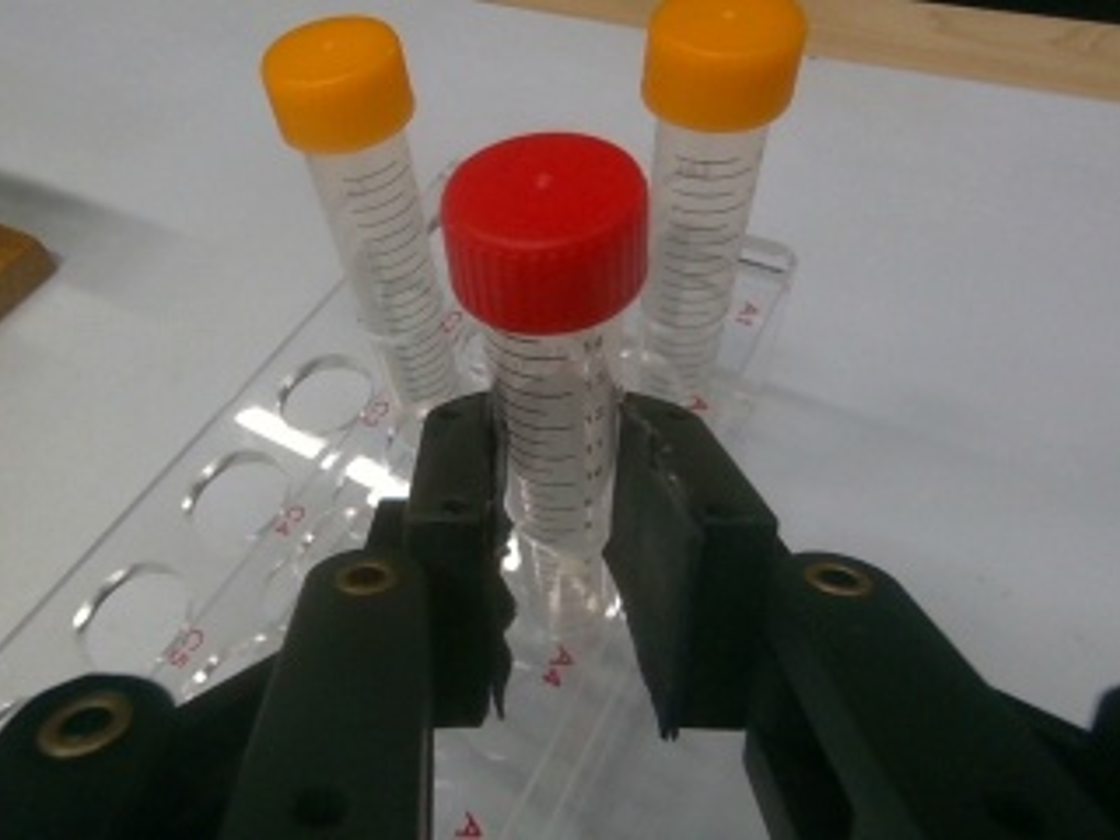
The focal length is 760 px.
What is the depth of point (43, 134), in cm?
34.2
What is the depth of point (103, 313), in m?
0.263
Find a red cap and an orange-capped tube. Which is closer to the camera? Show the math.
Red cap: pixel (547, 194), depth: about 6.2 cm
Orange-capped tube: pixel (722, 57), depth: about 9.7 cm
Depths: 6.2 < 9.7
Answer: red cap
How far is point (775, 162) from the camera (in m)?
0.270
